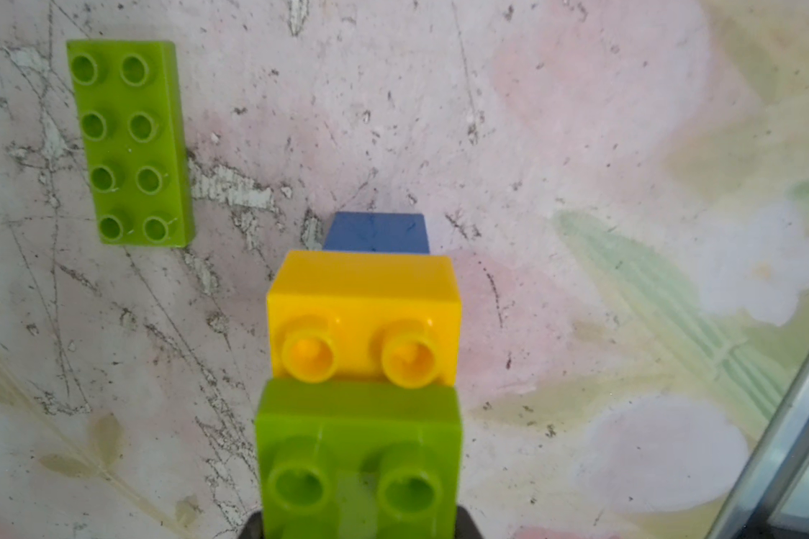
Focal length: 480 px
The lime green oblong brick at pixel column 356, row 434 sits 0.035 m from the gripper's fingertips.
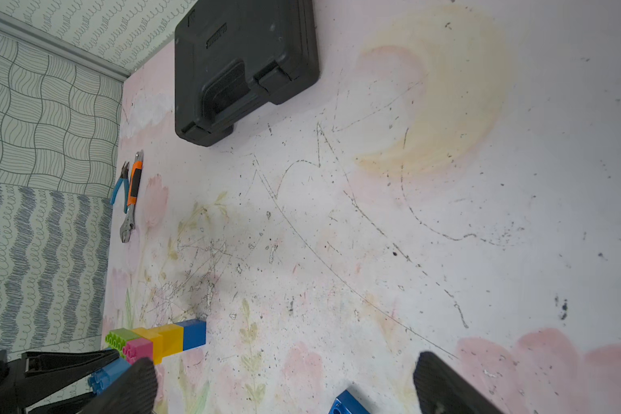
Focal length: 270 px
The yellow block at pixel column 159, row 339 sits 0.318 m from the gripper's fingertips.
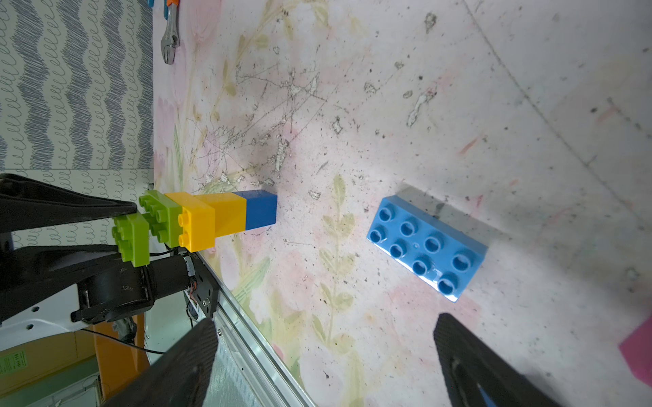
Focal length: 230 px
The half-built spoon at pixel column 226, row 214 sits 0.153 m from the gripper's fingertips.
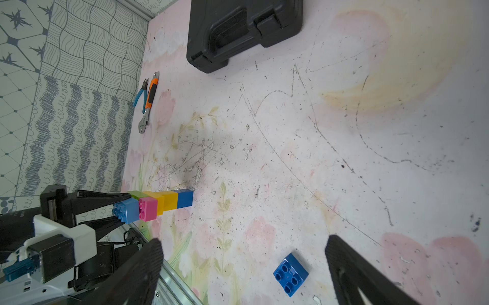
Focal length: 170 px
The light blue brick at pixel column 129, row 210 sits 0.272 m from the gripper's fingertips.
